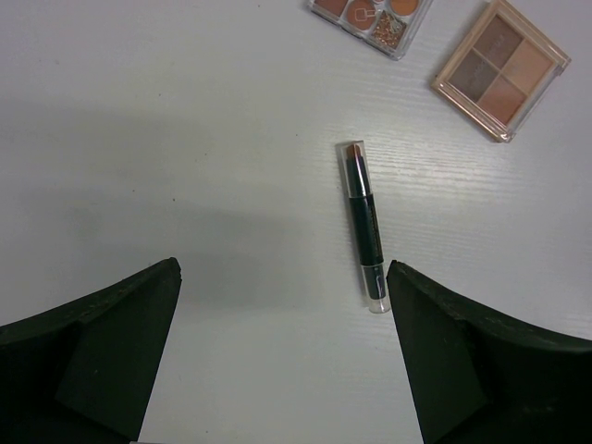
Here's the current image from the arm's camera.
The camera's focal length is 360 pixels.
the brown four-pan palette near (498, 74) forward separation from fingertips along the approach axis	15 cm
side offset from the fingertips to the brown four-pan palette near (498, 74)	14 cm right
